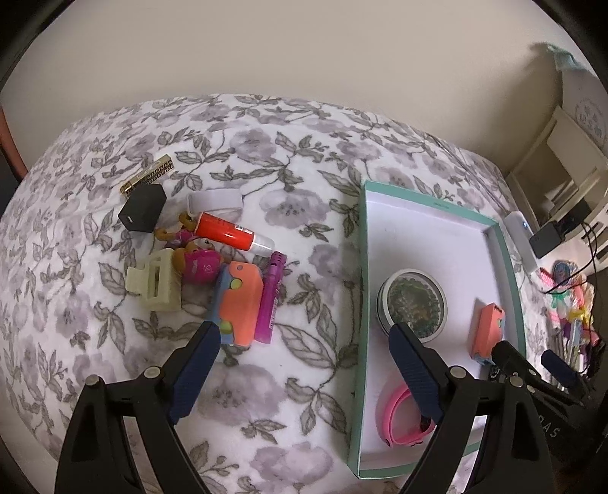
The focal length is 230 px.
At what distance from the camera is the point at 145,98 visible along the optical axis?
0.37 meters

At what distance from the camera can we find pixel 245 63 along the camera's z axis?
33.4 cm

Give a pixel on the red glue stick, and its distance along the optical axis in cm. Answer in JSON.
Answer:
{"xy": [232, 232], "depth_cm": 19.8}

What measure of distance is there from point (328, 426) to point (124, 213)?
29.2 centimetres

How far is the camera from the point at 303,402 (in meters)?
0.17

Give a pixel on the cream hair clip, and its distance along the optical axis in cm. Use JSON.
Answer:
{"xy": [156, 283], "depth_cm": 17.8}

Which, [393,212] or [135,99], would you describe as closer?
[393,212]

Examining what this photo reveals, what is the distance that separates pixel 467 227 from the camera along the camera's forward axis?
280 mm

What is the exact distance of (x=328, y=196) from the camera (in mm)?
270

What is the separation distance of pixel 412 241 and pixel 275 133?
0.815 feet

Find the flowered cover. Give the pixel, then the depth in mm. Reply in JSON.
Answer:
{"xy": [266, 152], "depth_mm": 295}

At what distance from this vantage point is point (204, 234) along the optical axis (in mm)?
190

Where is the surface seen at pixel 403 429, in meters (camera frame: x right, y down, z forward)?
(0.092, 0.153, 0.158)

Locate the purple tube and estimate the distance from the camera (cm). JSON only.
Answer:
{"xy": [271, 300], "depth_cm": 19.1}

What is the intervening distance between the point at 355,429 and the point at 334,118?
44.5 cm

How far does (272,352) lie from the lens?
0.610ft

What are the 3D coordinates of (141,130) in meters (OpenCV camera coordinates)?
(-0.307, -0.247, 0.312)

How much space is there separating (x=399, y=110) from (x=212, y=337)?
51.8 centimetres

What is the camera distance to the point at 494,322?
7.59 inches

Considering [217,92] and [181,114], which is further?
[217,92]

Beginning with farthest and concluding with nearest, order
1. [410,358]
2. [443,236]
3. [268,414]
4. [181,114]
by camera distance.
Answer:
[181,114] > [443,236] > [268,414] > [410,358]
